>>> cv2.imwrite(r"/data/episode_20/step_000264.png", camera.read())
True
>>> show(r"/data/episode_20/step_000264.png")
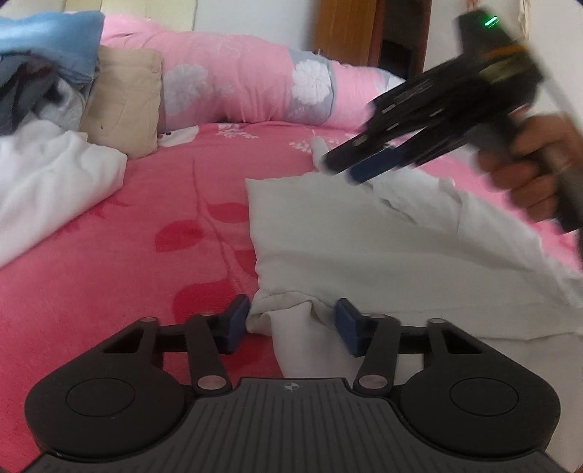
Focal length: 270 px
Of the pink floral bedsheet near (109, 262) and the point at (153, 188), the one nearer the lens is the pink floral bedsheet near (109, 262).
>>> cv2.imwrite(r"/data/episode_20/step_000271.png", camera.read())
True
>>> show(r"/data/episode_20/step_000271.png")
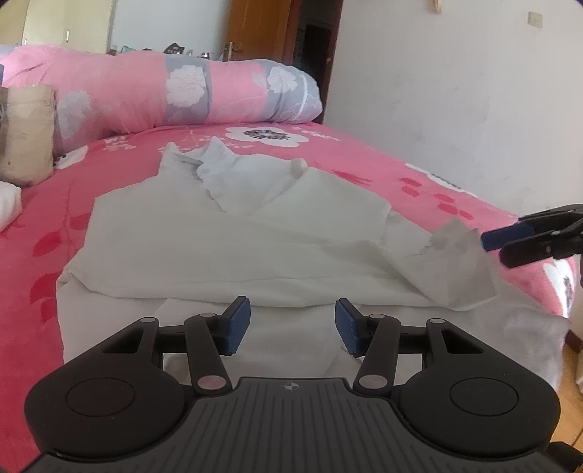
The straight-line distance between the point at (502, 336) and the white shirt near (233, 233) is 284 mm.
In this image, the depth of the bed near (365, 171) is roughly 575 mm.
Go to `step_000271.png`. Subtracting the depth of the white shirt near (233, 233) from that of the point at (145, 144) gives 260 mm.
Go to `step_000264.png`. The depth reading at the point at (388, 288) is 173 mm.
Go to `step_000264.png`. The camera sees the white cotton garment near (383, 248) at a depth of 204 mm.
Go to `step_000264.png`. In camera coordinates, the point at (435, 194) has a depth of 354 mm.
